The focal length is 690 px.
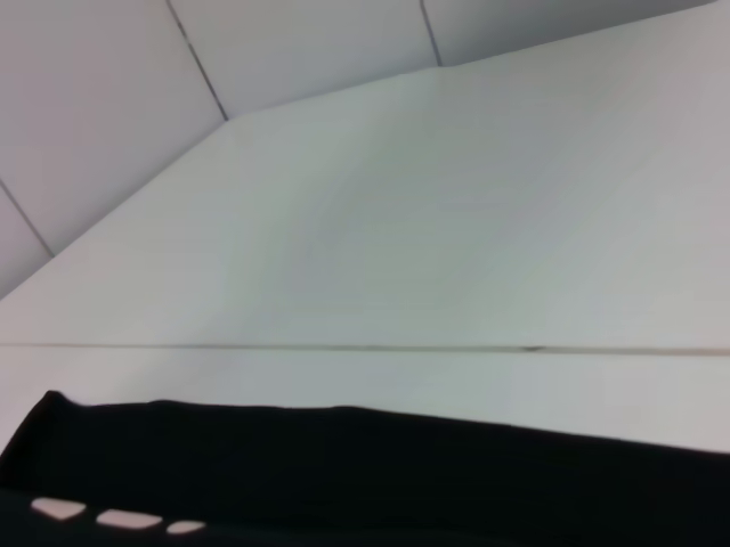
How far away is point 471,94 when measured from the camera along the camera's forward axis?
84.5cm

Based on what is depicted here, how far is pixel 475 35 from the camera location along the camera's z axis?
0.940 metres

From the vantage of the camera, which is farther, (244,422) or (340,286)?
(340,286)

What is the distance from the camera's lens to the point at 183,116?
1124mm

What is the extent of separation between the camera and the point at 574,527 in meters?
0.303

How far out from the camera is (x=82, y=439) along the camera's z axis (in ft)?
1.669

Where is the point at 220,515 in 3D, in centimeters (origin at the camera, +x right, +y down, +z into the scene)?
(-8.4, 13.4, 38.9)

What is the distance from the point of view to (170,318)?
63.7 cm

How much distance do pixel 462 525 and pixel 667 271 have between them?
210 mm

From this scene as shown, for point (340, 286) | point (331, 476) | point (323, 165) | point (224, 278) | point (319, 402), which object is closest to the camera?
point (331, 476)

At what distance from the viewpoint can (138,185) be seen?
1.063 metres

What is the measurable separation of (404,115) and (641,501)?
65.2 cm

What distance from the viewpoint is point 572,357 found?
39.5cm

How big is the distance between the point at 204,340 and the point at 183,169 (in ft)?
1.780

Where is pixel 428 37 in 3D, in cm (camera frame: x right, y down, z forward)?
(7.9, -33.4, 96.9)

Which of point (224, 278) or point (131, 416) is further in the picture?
point (224, 278)

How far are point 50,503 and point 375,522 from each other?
243 mm

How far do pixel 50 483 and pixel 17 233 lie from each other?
1.776 feet

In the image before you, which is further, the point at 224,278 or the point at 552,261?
the point at 224,278

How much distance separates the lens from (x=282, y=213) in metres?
0.753

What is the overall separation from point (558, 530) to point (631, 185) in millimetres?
309

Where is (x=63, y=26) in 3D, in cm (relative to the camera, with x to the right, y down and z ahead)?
(-42.2, -34.2, 95.5)

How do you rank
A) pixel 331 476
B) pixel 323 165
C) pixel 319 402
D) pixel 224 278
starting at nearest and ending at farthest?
1. pixel 331 476
2. pixel 319 402
3. pixel 224 278
4. pixel 323 165
